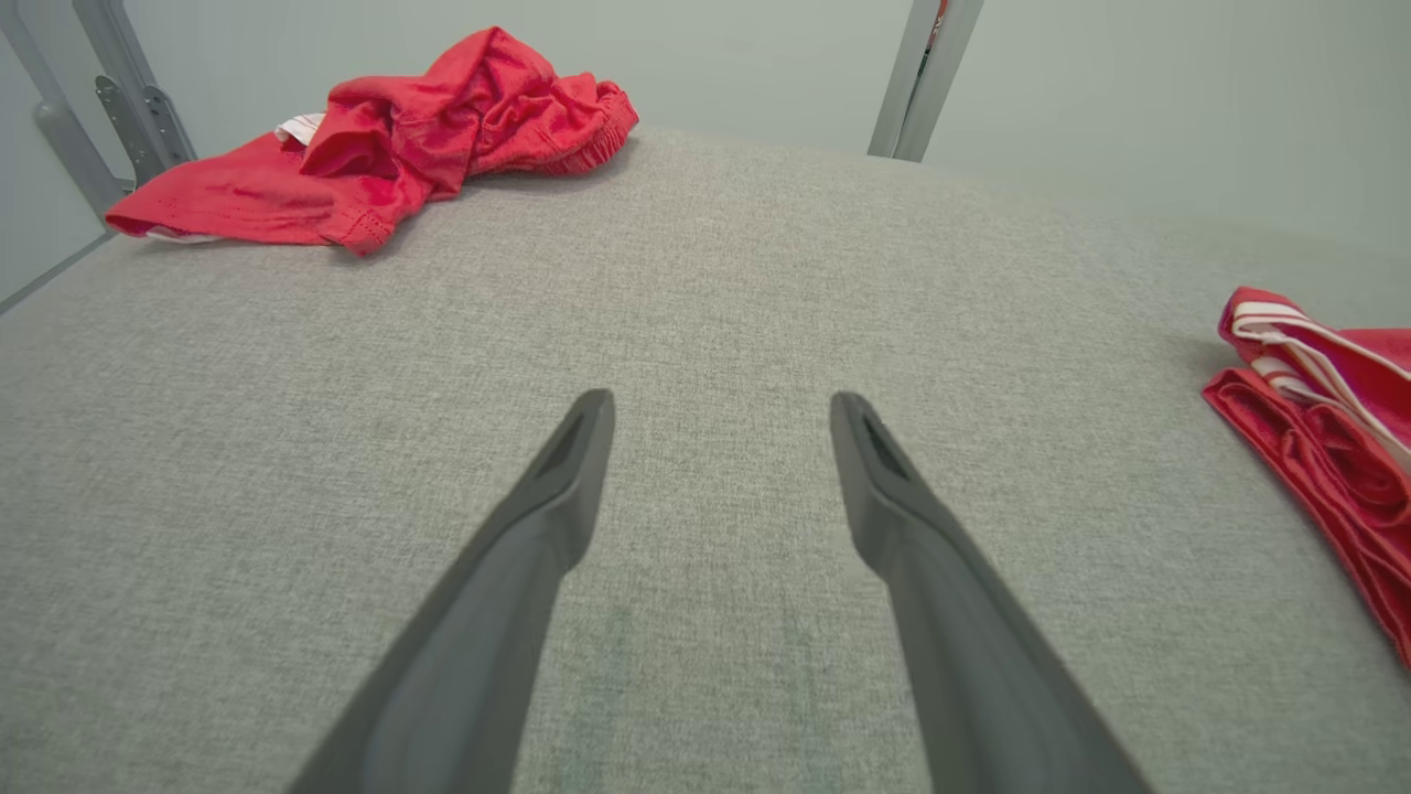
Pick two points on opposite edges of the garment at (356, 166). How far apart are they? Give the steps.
Physical size ≈ 22.8 cm
Edge pixels: (170, 235), (594, 79)
Size in the image = sqrt((594 - 170)^2 + (235 - 79)^2) = 452 px
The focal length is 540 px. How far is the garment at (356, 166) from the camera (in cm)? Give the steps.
Distance = focal length * physical size / size in the image = 540 * 22.8 / 452 = 27.2 cm
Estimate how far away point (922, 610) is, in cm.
6.8
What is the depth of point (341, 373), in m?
0.191
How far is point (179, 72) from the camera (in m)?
0.672
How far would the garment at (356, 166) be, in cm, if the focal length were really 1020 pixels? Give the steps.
Distance = focal length * physical size / size in the image = 1020 * 22.8 / 452 = 51.5 cm
